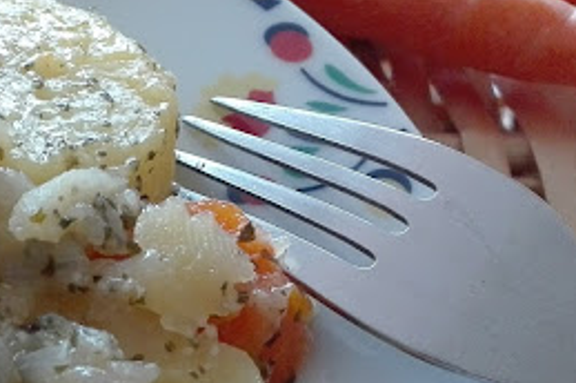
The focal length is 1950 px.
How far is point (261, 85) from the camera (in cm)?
29.1
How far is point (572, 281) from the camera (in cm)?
25.4
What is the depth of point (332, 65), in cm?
29.0
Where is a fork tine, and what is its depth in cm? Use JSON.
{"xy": [310, 168], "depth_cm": 27.3}
